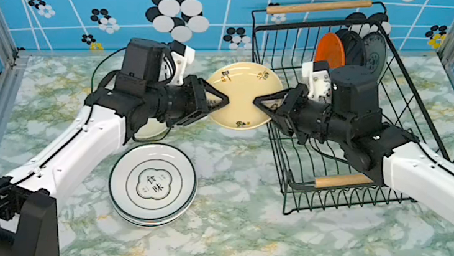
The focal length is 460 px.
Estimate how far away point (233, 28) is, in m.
1.22
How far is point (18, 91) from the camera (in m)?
1.16
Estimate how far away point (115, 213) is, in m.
0.93
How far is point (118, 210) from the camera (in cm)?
90.4
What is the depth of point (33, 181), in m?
0.50
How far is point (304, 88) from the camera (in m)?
0.76
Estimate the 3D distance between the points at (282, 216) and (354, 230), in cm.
14.4
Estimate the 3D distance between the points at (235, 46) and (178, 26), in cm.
16.7
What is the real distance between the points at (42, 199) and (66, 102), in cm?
68.6
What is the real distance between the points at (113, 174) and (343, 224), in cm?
48.3
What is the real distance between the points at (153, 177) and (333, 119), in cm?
41.3
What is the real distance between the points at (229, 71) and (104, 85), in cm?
26.8
